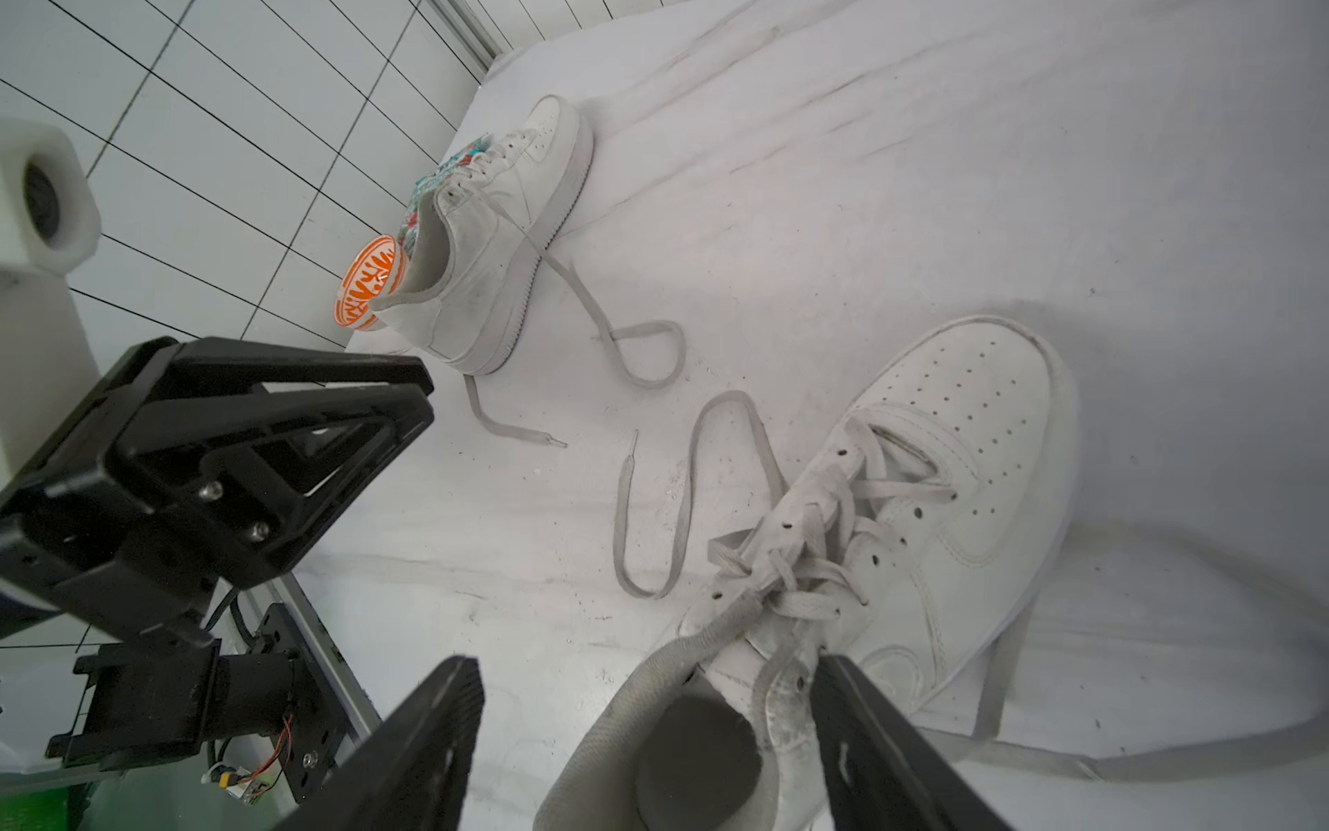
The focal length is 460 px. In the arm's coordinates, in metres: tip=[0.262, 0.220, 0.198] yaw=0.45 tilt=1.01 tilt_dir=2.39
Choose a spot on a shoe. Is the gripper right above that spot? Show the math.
Shoe: at (897, 558)
Where the gripper would land: (755, 673)
Gap right in the picture ~ 0.046 m
Gap up in the picture ~ 0.036 m
Picture right, in the arm's axes = (cos(yaw), sin(yaw)) = (cos(0.45), sin(0.45)) = (0.900, 0.435)
Picture up, in the arm's axes = (-sin(yaw), cos(yaw)) = (-0.435, 0.900)
Move = gap right * picture right + gap up * picture up = 0.046 * (0.900, 0.435) + 0.036 * (-0.435, 0.900) = (0.026, 0.052) m
New position = tip + move = (0.262, 0.220) + (0.026, 0.052) = (0.288, 0.272) m
Length of the move = sqrt(0.026**2 + 0.052**2) = 0.058 m
Lined up (within 0.02 m)? 0.058 >= 0.02, so no
